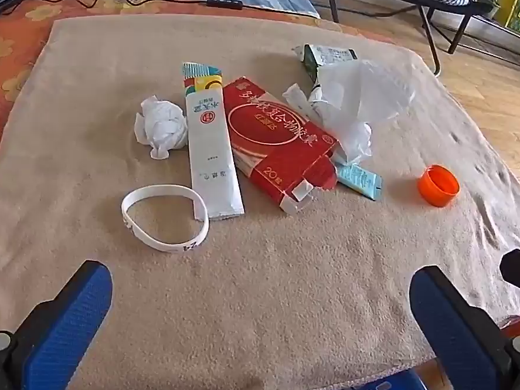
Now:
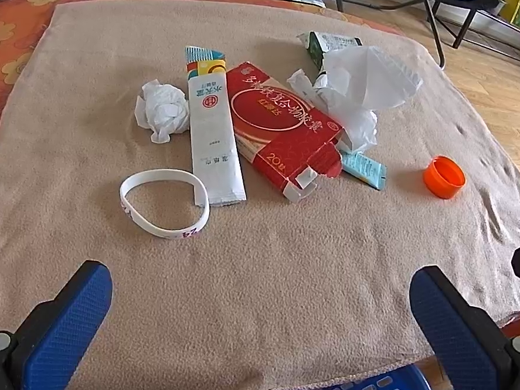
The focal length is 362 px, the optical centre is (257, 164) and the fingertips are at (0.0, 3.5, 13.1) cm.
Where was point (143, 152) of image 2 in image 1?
[144, 168]
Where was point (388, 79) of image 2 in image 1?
[382, 92]
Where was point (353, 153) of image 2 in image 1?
[348, 165]
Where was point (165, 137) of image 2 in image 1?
[164, 153]
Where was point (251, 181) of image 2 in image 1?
[249, 195]
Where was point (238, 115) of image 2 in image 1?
[235, 130]
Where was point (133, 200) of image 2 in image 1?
[135, 215]
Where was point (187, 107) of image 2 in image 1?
[185, 123]
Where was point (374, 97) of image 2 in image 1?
[368, 110]
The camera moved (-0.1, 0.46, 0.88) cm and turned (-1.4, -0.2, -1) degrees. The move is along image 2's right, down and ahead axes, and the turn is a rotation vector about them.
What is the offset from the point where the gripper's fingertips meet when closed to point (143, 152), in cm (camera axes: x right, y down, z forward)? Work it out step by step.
In image 1: (144, 168)
Lens distortion: small
Without the rotation = (144, 168) rotated by (1.4, 0.2, 1) degrees = (145, 157)
Shift in y = 157 - 152 = 5 px, too small to triangulate
Depth by eye ≈ 31.1 cm
Right of the camera ≈ -10.1 cm
Down from the camera ≈ -1.1 cm
Offset = (right, down, depth) - fingertips = (-10.1, -1.1, 31.1) - (0.0, 3.5, 13.1) = (-10.1, -4.6, 18.0) cm
Between the fingers? no
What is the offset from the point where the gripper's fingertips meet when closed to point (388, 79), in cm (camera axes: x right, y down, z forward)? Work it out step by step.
In image 1: (382, 92)
Lens distortion: too large to triangulate
Depth by eye ≈ 30.7 cm
Right of the camera ≈ 11.9 cm
Down from the camera ≈ -7.7 cm
Offset = (right, down, depth) - fingertips = (11.9, -7.7, 30.7) - (0.0, 3.5, 13.1) = (11.9, -11.2, 17.6) cm
Between the fingers? no
